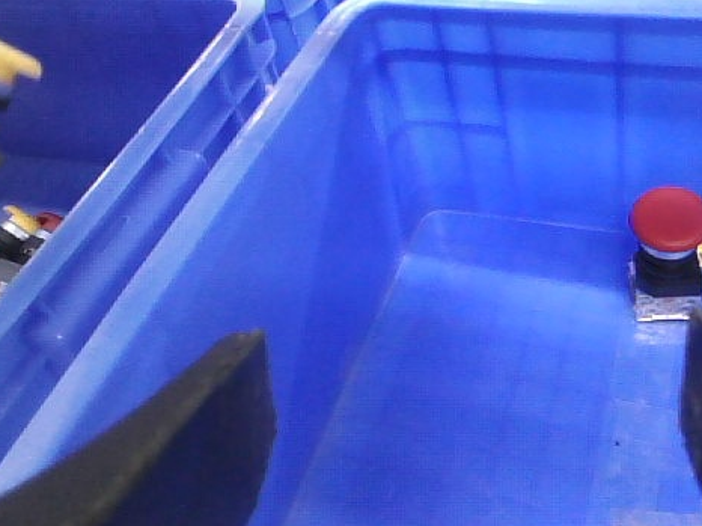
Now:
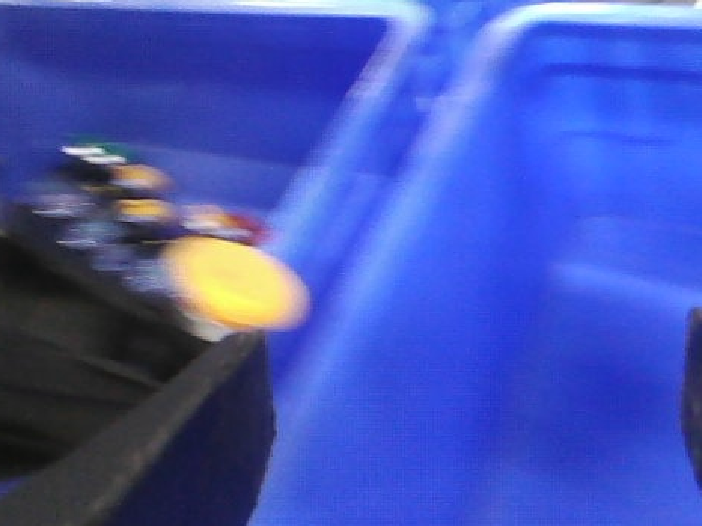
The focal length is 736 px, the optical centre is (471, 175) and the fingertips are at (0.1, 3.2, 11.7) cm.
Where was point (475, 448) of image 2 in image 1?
[296, 444]
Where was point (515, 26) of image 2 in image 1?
[356, 7]
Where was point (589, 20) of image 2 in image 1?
[429, 3]
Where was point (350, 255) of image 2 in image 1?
[159, 239]
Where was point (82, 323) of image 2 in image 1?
out of view
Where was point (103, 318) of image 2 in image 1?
out of view
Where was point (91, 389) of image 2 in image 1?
out of view
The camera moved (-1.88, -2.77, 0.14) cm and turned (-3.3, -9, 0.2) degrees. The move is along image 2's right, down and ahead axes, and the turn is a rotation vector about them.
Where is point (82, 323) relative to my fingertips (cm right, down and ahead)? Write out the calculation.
In image 1: out of view, so can't triangulate
Estimated depth ≈ 22.8 cm
Right of the camera ≈ -11.9 cm
Down from the camera ≈ 4.5 cm
From the fingertips = (right, down, depth) − fingertips = (-11.9, 4.5, 22.8) − (0.1, 3.2, 11.7) = (-12.0, 1.3, 11.1) cm
Between the fingers? no
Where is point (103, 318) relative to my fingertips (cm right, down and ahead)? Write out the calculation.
In image 1: out of view, so can't triangulate
Estimated depth ≈ 23.0 cm
Right of the camera = (x − centre x) × depth ÷ focal length = (103 − 471) × 23.0 ÷ 736 = -11.5 cm
Down from the camera = (y − centre y) × depth ÷ focal length = (318 − 175) × 23.0 ÷ 736 = 4.5 cm
From the fingertips = (right, down, depth) − fingertips = (-11.5, 4.5, 23.0) − (0.1, 3.2, 11.7) = (-11.6, 1.3, 11.3) cm
Between the fingers? no
